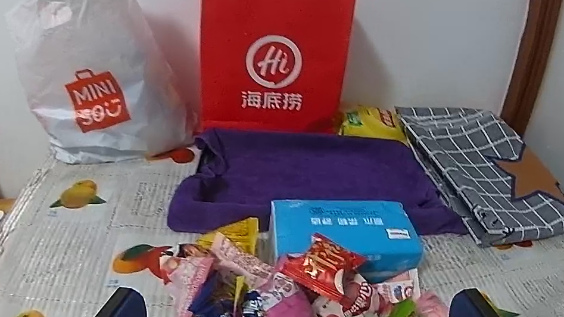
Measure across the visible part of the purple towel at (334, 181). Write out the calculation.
Actual size ≈ 34.5 cm
Endpoints: (182, 180), (433, 183)
Apparent size = √((433 - 182)² + (183 - 180)²) = 251 px
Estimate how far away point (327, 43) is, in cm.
52.6
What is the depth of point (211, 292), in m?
0.303
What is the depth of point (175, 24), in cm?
57.3
